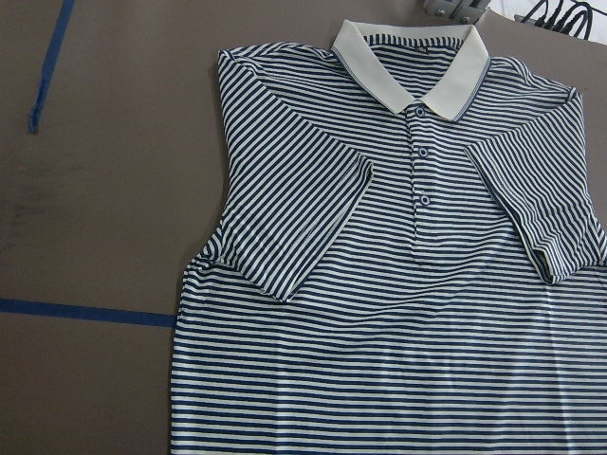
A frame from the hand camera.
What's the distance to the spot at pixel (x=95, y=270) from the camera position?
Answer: approximately 35.5 cm
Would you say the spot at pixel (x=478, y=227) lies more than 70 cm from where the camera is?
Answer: no
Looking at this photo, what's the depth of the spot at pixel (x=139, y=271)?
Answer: approximately 36.2 cm
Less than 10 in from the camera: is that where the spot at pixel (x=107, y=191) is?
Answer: no
